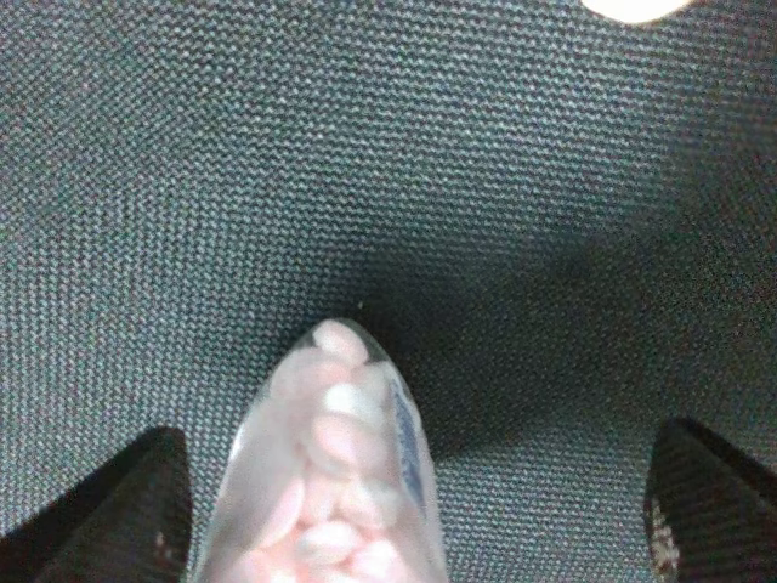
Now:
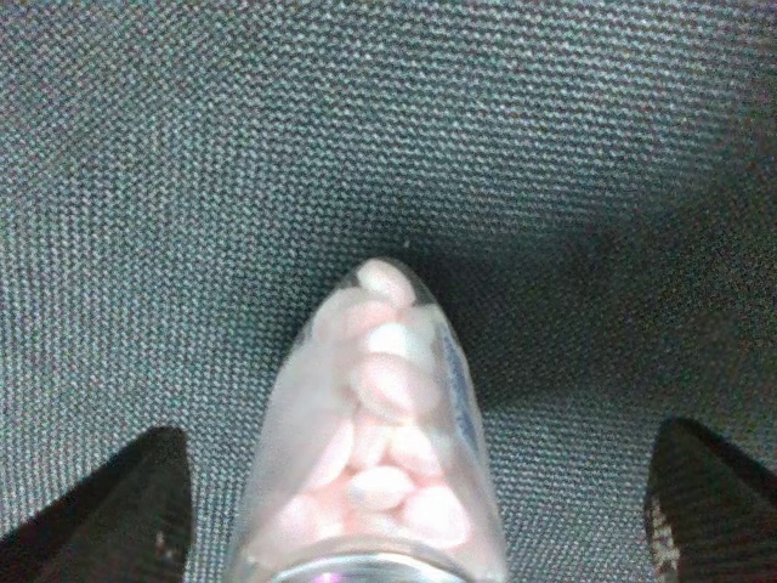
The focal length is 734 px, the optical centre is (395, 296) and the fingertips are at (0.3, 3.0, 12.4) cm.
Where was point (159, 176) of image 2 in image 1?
[124, 246]
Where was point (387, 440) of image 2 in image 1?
[336, 496]
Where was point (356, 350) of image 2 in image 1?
[308, 409]
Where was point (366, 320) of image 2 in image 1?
[319, 379]
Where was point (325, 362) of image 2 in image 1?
[280, 420]
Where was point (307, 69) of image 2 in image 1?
[264, 148]
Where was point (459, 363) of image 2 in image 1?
[409, 418]
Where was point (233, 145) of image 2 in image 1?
[195, 216]
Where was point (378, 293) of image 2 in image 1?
[331, 353]
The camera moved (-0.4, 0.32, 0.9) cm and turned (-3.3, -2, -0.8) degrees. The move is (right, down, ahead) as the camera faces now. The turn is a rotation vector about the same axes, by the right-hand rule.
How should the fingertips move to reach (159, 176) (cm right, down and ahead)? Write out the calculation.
In image 1: (124, 246)
Lens distortion: small
Without the rotation = (124, 246) rotated by (3.3, 2, 0.8) degrees = (152, 201)
Shift in y = 201 - 176 = 25 px
Pixels from centre = 201 - 296 = -95 px
Depth = (focal length * move down - pixels from centre * move ahead) / shift = (734 * 0.32 - (-95) * 0.9) / 25 = (234.88 - (-85.5)) / 25 = 320.38 / 25 = 12.8 cm
Right of the camera = (x - centre x) * depth / focal length = (159 - 395) * 12.8 / 734 = -4.1 cm
Down from the camera = (y - centre y) * depth / focal length = (176 - 296) * 12.8 / 734 = -2.1 cm
Offset = (right, down, depth) - fingertips = (-4.1, -2.1, 12.8) - (0.3, 3.0, 12.4) = (-4.4, -5.1, 0.4) cm
If I closed now, would that point be between the fingertips? no
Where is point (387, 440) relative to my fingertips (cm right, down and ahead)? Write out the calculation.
In image 1: (336, 496)
Lens distortion: small
Without the rotation = (336, 496) rotated by (3.3, 2, 0.8) degrees = (360, 450)
Shift in x = 360 - 387 = -27 px
Pixels from centre = 360 - 395 = -35 px
Depth = (focal length * move right - pixels from centre * move ahead) / shift = (734 * (-0.4) - (-35) * 0.9) / (-27) = (-293.6 - (-31.5)) / (-27) = -262.1 / (-27) = 9.7 cm
Right of the camera = (x - centre x) * depth / focal length = (387 - 395) * 9.7 / 734 = -0.1 cm
Down from the camera = (y - centre y) * depth / focal length = (440 - 296) * 9.7 / 734 = 1.9 cm
Offset = (right, down, depth) - fingertips = (-0.1, 1.9, 9.7) - (0.3, 3.0, 12.4) = (-0.4, -1.1, -2.7) cm
If I closed now, would that point be between the fingertips? no
